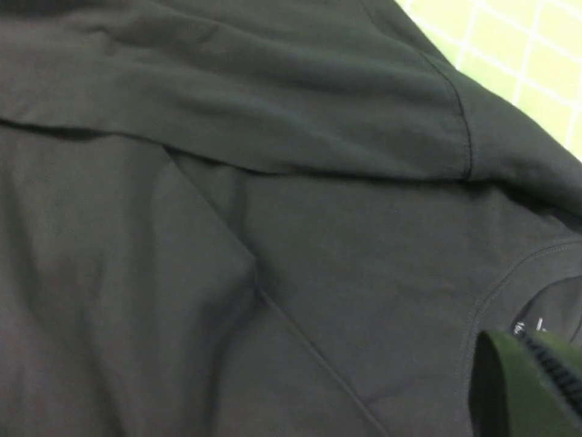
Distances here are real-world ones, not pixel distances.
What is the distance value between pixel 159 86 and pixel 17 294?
135 mm

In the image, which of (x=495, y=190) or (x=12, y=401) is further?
(x=495, y=190)

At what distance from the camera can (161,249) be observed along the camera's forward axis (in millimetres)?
300

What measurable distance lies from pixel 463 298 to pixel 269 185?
0.14 metres

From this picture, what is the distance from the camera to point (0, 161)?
0.29 m

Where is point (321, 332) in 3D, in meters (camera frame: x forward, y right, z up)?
(0.310, 0.017, -0.064)

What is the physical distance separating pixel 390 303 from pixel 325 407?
72mm

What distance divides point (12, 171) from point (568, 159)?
35.4 cm

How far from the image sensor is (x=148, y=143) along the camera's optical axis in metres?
0.31

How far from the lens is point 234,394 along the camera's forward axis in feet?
0.94

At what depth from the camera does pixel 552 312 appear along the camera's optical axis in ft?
1.15

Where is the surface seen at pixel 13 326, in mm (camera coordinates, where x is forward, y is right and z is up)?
(270, -132, -52)

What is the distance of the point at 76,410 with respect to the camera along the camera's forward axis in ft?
0.87

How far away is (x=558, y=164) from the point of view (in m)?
0.38

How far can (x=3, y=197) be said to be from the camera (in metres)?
0.29

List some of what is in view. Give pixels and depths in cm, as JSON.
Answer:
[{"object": "shirt", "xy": [223, 212], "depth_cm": 31.5}]

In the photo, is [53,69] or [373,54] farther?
[373,54]

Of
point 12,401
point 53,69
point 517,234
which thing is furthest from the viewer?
point 517,234
